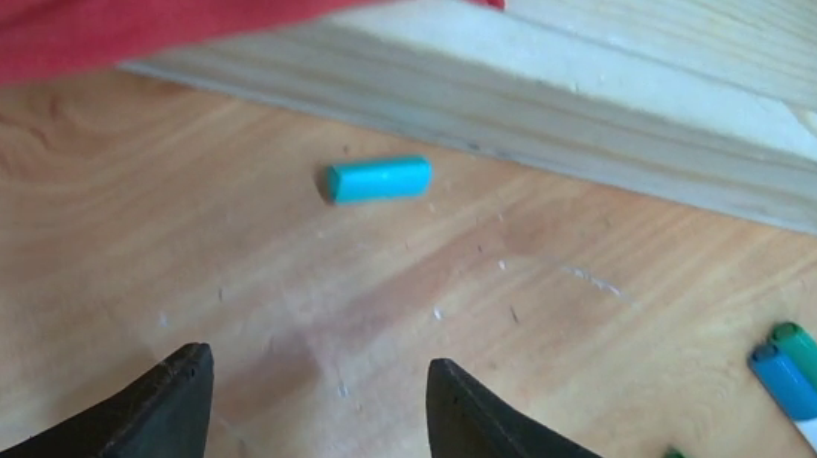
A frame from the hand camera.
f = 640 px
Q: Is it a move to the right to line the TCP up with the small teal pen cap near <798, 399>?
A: yes
